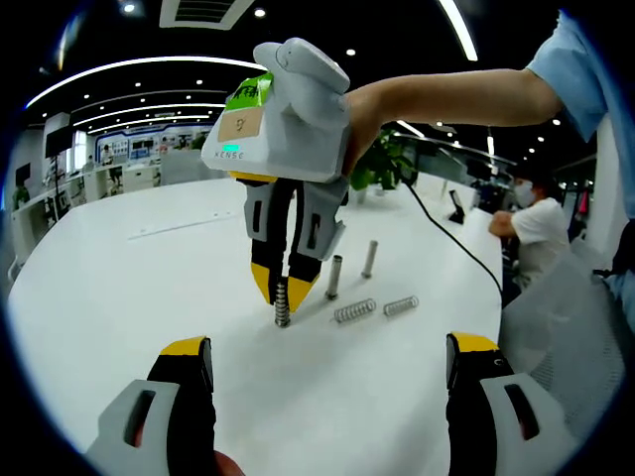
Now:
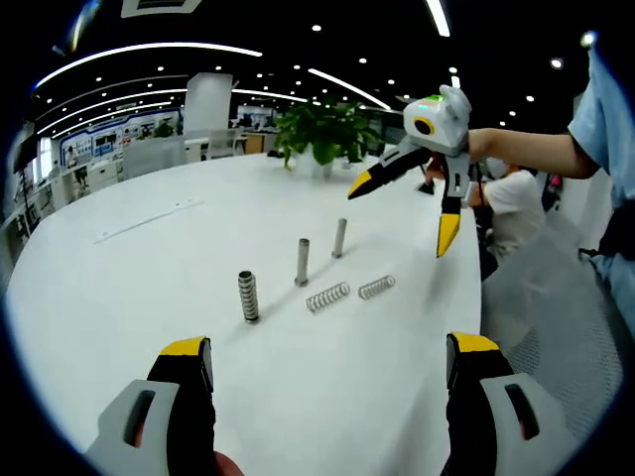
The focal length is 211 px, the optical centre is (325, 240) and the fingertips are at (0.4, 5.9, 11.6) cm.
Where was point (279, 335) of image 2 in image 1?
[306, 342]
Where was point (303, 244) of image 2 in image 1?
[336, 260]
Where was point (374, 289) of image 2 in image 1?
[398, 307]
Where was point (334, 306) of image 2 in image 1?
[360, 320]
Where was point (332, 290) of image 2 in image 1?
[360, 304]
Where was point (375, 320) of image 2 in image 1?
[397, 337]
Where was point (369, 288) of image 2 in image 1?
[394, 306]
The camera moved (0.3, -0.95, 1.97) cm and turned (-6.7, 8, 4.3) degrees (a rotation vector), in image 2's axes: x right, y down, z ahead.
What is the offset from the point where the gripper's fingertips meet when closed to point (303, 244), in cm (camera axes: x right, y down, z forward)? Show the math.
Match in image 1: (336, 260)
Lens distortion: small
With the camera's turn undone = (336, 260) rotated by (6.7, -8, -4.3) degrees = (307, 235)
Shift in y = 235 − 244 = -9 px, too small to triangulate
Depth by eye ≈ 22.2 cm
Right of the camera = (x − centre x) × depth / focal length = (303 − 325) × 22.2 / 211 = -2.3 cm
Down from the camera = (y − centre y) × depth / focal length = (244 − 240) × 22.2 / 211 = 0.4 cm
Offset = (right, down, depth) − fingertips = (-2.3, 0.4, 22.2) − (0.4, 5.9, 11.6) = (-2.7, -5.5, 10.6) cm
If I closed now, would that point be between the fingertips? no
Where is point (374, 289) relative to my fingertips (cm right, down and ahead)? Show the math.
Match in image 1: (398, 307)
Lens distortion: too large to triangulate
Depth by eye ≈ 24.8 cm
Right of the camera ≈ 5.9 cm
Down from the camera ≈ 5.9 cm
Offset = (right, down, depth) − fingertips = (5.9, 5.9, 24.8) − (0.4, 5.9, 11.6) = (5.5, 0.0, 13.2) cm
If I closed now, would that point be between the fingertips? no
